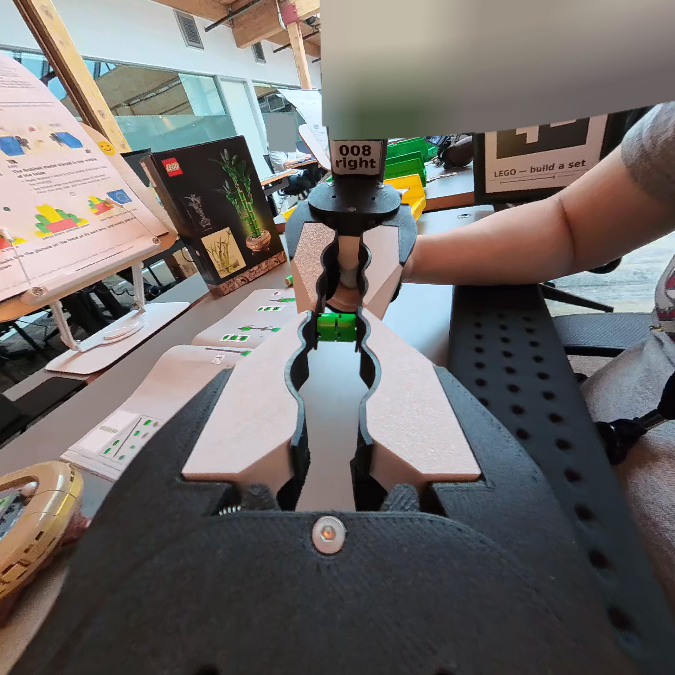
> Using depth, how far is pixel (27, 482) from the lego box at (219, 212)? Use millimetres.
around 493 mm
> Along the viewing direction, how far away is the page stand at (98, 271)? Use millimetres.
around 433 mm
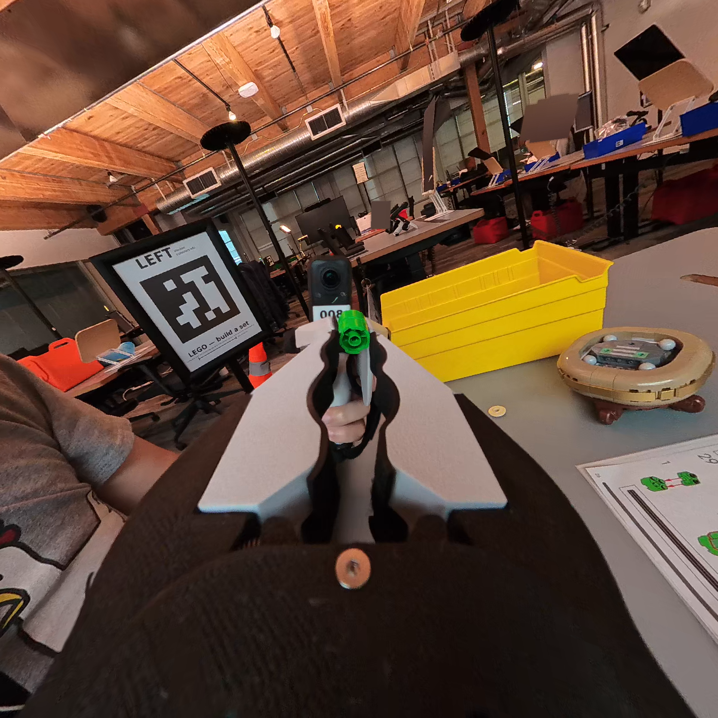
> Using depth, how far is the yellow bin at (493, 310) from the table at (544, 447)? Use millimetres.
around 160 mm
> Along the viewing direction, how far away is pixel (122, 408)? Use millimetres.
around 2542 mm
